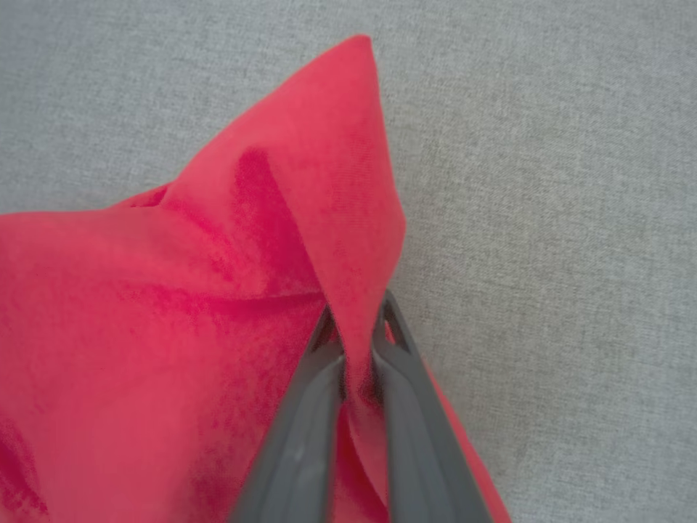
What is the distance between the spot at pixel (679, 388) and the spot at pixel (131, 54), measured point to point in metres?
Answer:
0.272m.
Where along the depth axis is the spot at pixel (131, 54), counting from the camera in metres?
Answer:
0.164m.
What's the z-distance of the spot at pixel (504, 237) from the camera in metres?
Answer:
0.140m.
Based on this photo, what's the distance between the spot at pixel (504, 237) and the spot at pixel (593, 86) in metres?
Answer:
0.080m.
